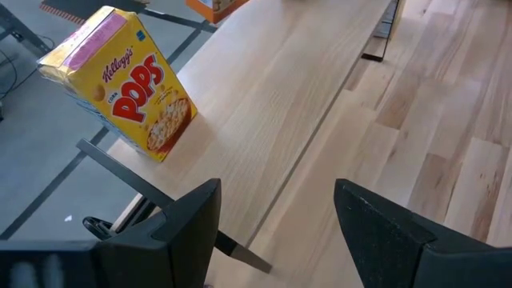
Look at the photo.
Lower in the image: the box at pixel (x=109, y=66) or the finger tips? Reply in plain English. In the image, the finger tips appear lower than the box at pixel (x=109, y=66).
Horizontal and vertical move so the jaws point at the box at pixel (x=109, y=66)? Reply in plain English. Adjust 12.1 centimetres left and 4.6 centimetres up.
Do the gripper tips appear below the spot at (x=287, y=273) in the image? No.
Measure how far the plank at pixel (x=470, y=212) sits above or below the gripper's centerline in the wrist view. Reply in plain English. I'd say 13.2 centimetres down.
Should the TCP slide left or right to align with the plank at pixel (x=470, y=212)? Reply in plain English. Hmm, right.
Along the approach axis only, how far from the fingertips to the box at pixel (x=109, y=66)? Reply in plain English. The box at pixel (x=109, y=66): 10.3 centimetres.
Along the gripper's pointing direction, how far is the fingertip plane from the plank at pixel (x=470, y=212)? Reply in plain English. Approximately 17.8 centimetres.
